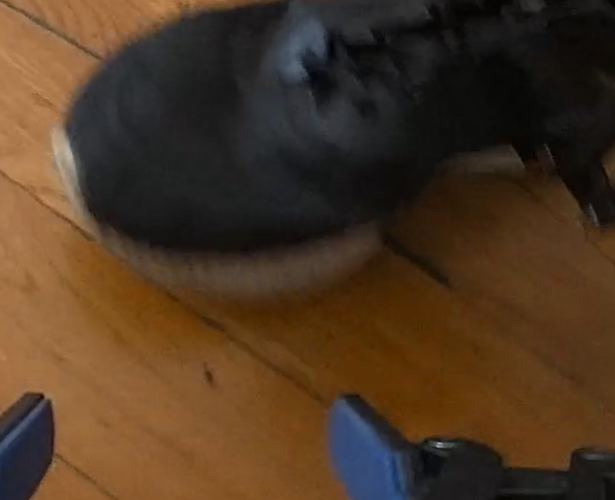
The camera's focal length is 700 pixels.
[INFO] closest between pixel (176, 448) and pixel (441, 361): Pixel (176, 448)
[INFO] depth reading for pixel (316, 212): 0.204 m
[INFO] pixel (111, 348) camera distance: 0.215 m
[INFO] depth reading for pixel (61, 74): 0.256 m
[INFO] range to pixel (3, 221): 0.223 m
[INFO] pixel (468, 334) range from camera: 0.256 m
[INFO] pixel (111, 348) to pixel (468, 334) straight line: 0.129 m
